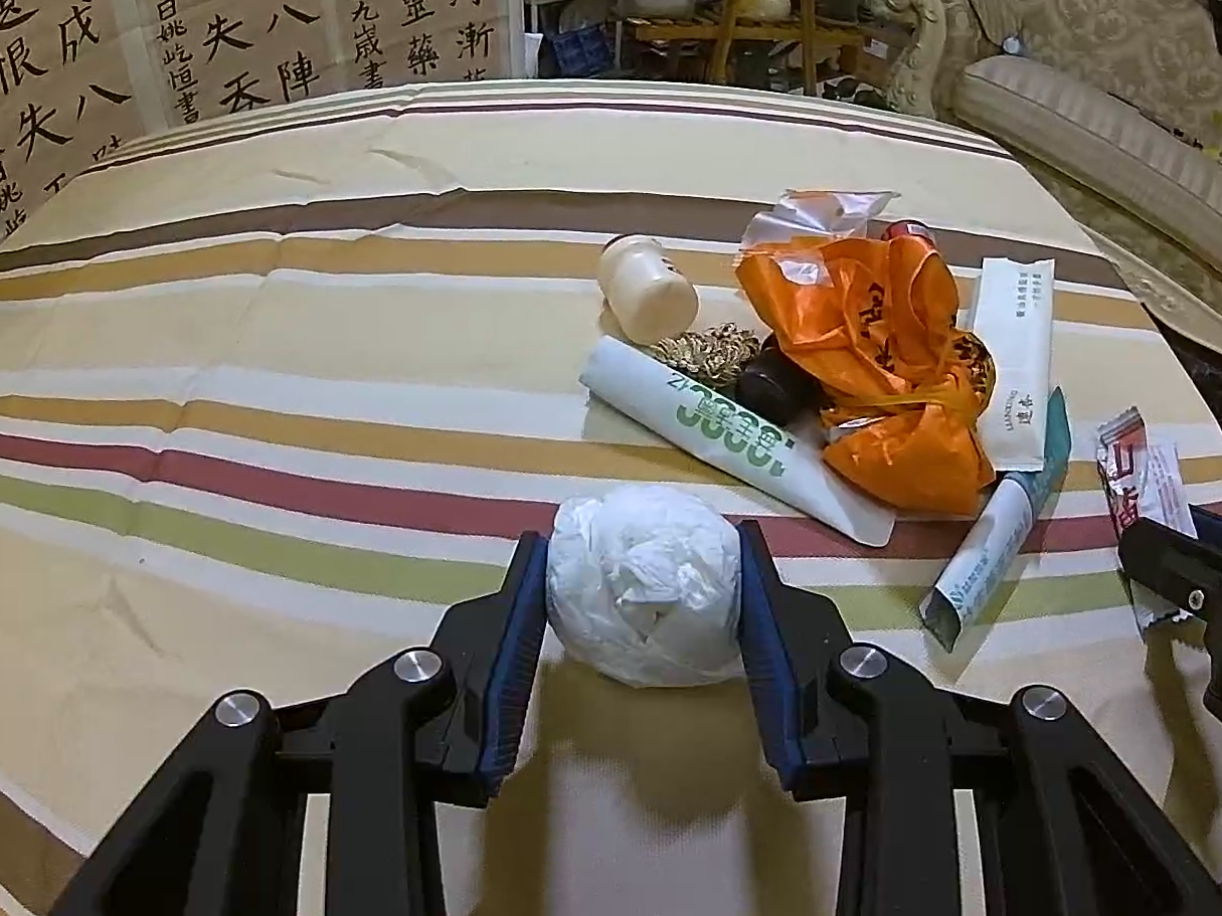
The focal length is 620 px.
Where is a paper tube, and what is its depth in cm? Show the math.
Position in the image: (643, 388)
Edges: (590, 359), (892, 528)
Span in pixels = √((892 - 590)² + (528 - 359)²) = 346 px
Actual span ≈ 9.4 cm
Depth = focal length × actual span / span in pixels = 620 × 9.4 / 346 = 16.8 cm
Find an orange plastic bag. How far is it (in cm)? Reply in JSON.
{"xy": [861, 312], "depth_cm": 15.3}
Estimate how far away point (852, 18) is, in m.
1.147
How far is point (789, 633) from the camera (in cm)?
8.4
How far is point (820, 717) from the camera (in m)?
0.069
